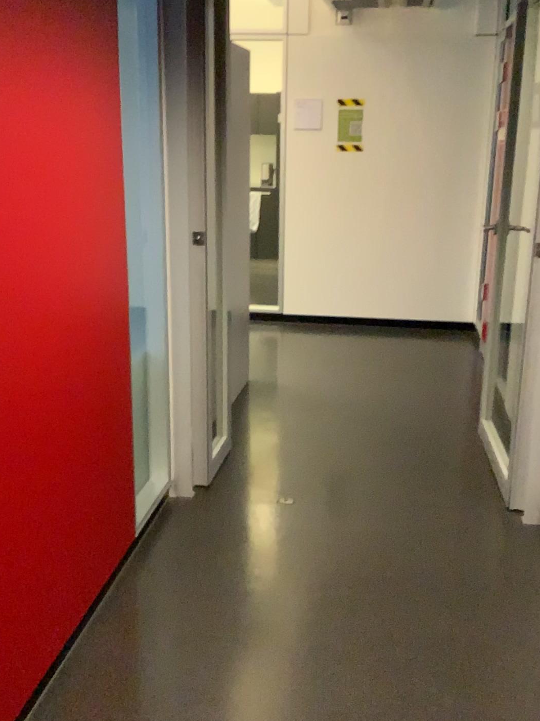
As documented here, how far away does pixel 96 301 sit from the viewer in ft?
7.99

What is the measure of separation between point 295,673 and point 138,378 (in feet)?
3.64

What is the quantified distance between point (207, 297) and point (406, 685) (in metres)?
1.74

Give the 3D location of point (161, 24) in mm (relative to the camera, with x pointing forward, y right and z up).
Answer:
(2928, -388, 1201)

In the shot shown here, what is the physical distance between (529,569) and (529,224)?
4.17 feet

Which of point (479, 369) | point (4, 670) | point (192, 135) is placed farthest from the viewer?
point (479, 369)

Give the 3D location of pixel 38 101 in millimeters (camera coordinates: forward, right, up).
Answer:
(1968, -554, 620)

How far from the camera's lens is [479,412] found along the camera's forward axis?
13.5 feet

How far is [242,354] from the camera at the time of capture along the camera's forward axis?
4.43 m

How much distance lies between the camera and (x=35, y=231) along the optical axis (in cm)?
199

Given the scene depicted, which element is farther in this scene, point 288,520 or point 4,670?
point 288,520

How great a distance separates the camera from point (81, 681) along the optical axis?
228 centimetres

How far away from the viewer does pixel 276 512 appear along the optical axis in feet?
10.8

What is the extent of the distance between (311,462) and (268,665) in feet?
4.93

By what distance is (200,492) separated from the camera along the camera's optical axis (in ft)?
11.3

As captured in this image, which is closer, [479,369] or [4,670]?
[4,670]

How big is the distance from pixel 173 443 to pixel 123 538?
0.46 m

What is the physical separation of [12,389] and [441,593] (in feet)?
5.24

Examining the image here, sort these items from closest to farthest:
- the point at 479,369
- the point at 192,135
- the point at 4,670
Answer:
1. the point at 4,670
2. the point at 192,135
3. the point at 479,369

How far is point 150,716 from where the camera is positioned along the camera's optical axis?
2.14 m

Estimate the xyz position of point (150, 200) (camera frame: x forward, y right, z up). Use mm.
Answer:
(2935, -429, 569)

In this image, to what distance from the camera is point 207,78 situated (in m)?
3.14
